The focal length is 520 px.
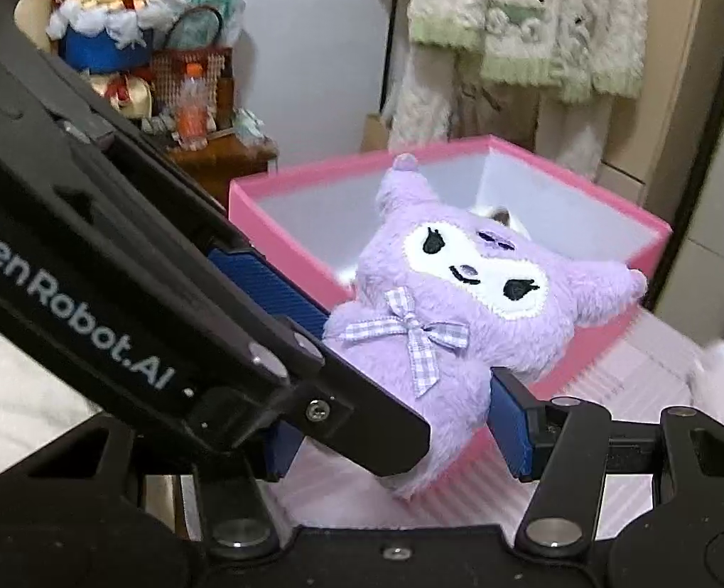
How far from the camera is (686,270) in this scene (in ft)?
3.327

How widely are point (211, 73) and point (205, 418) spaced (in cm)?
116.5

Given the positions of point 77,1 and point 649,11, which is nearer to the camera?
point 77,1

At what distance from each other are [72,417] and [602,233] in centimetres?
62.8

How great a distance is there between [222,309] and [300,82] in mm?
1476

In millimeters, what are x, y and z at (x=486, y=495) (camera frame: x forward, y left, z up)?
(294, -72, -121)

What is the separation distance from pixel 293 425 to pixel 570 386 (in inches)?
12.86

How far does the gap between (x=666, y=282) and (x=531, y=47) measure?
61.3 centimetres

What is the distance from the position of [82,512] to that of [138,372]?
2.1 centimetres

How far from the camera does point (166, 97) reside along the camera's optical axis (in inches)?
41.40

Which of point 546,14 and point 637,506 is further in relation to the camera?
point 546,14

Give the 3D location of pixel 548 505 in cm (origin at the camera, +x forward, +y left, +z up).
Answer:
(6.2, -2.4, -2.8)

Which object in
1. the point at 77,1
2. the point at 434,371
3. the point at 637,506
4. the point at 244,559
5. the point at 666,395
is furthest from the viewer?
the point at 77,1

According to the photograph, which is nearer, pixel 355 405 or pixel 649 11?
pixel 355 405

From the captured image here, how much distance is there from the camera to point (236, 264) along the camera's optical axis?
0.155 metres

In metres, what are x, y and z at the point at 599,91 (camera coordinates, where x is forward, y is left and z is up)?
(1.057, -0.537, 0.459)

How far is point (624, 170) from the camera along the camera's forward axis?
118.4 centimetres

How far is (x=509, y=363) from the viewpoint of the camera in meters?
0.145

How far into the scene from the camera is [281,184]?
357 mm

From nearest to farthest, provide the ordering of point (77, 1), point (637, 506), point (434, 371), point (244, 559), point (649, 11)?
point (244, 559) → point (434, 371) → point (637, 506) → point (77, 1) → point (649, 11)

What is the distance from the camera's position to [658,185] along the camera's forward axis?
1.154 metres

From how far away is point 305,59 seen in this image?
1.387 meters

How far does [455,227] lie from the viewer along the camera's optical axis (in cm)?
16.9
